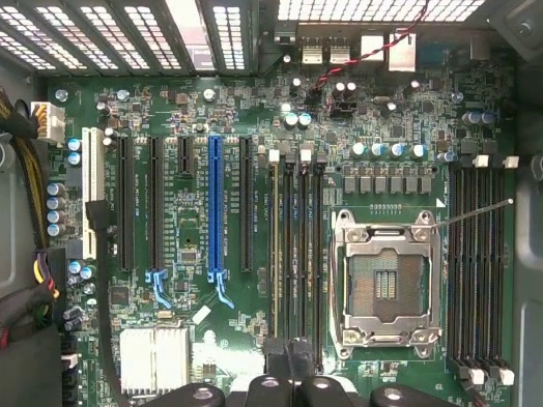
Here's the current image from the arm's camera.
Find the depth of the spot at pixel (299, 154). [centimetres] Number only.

27.2

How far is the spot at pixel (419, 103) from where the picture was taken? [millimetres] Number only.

286

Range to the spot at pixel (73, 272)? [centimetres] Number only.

27.0

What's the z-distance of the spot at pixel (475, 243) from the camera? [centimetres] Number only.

28.3

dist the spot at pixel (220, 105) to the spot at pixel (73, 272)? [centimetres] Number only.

15.1

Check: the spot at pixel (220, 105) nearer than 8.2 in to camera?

no

